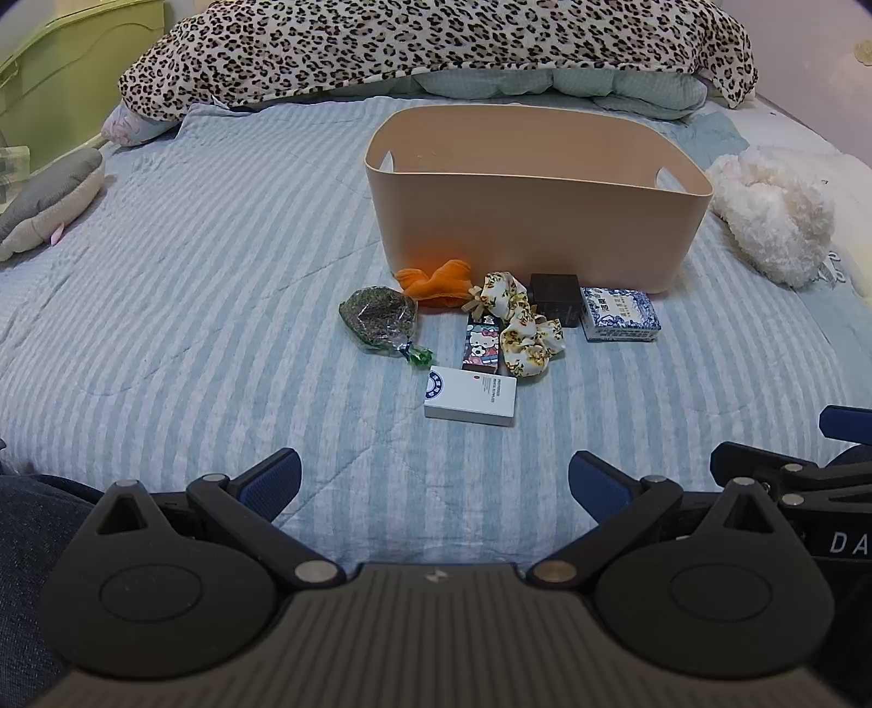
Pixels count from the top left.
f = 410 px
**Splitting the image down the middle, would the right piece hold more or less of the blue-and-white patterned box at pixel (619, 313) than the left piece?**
More

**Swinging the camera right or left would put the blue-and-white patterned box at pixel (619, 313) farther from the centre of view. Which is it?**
Left

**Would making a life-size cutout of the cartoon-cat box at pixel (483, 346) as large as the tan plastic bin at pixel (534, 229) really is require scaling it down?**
No

